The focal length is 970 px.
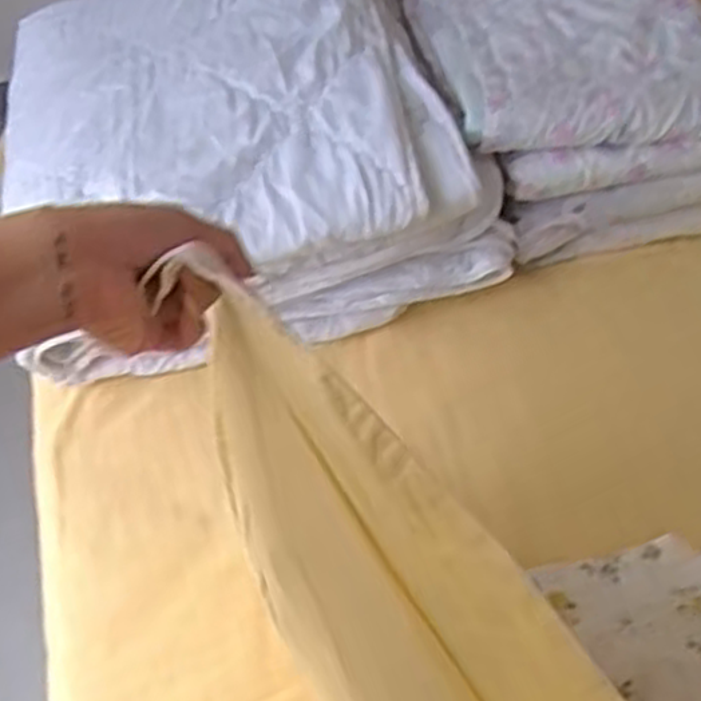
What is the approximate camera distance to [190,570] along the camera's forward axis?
37.83 inches

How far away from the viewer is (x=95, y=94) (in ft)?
3.57

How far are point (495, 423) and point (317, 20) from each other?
0.49 m

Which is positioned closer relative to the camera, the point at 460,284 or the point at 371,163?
the point at 371,163

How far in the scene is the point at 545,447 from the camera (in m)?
1.02

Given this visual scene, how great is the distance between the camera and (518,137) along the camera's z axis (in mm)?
1015

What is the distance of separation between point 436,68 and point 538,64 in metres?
0.12

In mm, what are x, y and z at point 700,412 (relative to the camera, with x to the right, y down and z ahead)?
(413, 73, 1177)

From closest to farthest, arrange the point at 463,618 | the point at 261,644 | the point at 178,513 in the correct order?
1. the point at 463,618
2. the point at 261,644
3. the point at 178,513

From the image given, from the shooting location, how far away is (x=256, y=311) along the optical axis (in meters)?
0.48

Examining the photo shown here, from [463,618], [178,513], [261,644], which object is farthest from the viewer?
[178,513]

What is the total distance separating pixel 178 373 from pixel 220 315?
1.781ft

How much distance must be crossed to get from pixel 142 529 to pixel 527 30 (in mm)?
701

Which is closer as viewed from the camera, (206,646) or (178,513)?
(206,646)

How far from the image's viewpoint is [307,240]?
3.168 ft

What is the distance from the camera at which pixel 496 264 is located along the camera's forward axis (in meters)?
1.06

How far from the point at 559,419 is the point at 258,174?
1.322ft

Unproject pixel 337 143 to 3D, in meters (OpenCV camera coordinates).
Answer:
(-0.013, -0.211, 0.983)

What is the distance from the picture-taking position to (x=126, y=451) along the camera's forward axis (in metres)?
1.05

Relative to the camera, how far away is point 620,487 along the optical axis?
1009mm

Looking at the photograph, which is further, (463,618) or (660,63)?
(660,63)

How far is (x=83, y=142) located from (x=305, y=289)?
30.7cm

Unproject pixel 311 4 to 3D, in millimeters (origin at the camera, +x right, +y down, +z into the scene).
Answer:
(-45, -397, 1098)
